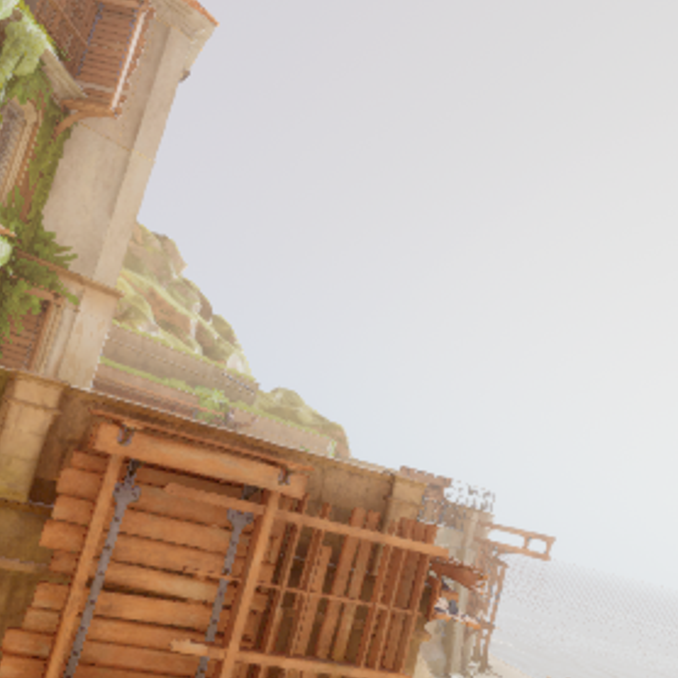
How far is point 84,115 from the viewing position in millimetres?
21252

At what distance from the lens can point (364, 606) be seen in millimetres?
10959

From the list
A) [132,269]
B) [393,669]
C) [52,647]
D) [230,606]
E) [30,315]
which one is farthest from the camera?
[132,269]

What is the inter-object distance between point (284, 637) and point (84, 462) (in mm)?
3584

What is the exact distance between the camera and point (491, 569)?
3481 cm

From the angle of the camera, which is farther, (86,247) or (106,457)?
(86,247)

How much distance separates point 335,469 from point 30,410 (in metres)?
4.04

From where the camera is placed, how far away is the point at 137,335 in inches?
1149

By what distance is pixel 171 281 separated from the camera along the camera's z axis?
144 ft

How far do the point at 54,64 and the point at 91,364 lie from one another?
24.6 feet

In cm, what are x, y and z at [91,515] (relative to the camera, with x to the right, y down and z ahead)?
(-291, 216, 940)

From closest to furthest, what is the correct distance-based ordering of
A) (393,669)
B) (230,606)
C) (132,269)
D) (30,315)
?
(230,606)
(393,669)
(30,315)
(132,269)

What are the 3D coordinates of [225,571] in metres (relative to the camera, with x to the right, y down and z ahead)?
(-1.44, 3.07, 10.05)

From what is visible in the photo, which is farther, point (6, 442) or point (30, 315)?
point (30, 315)

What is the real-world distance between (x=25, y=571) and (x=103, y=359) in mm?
19224

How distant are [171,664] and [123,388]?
61.7 ft

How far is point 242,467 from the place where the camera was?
32.3 ft

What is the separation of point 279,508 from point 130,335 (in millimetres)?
19878

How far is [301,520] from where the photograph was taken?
33.8ft

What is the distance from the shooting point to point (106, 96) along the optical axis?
21466mm

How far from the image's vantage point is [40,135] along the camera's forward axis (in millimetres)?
20884

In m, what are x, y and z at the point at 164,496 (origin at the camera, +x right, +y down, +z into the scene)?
(-2.16, 2.03, 9.87)

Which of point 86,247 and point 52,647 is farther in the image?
point 86,247
